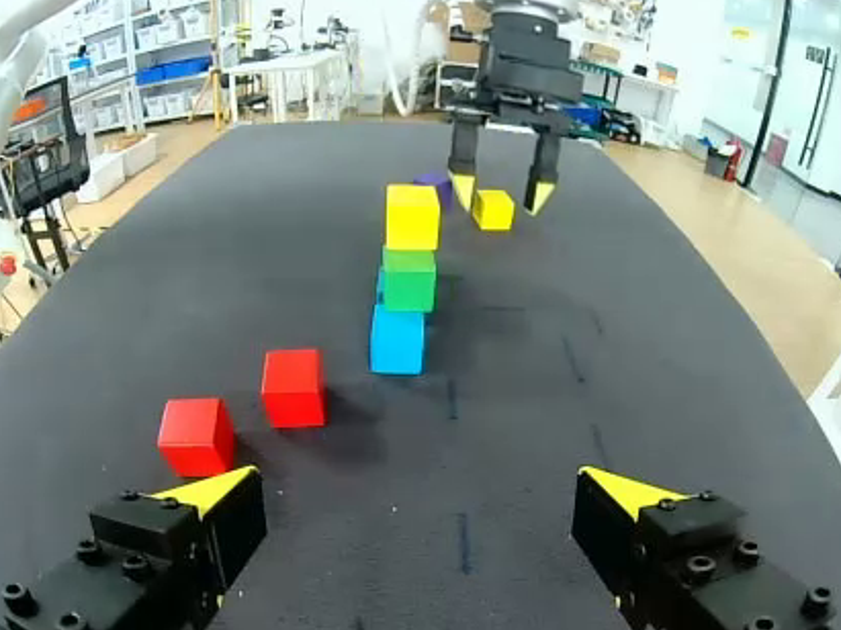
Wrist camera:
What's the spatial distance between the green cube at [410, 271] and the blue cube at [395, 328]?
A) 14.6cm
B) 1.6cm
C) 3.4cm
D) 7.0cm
C
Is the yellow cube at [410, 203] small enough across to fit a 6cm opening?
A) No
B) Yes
B
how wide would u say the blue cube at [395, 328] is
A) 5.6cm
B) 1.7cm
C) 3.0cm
C
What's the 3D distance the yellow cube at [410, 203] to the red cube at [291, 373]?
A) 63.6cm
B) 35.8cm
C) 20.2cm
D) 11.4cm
D
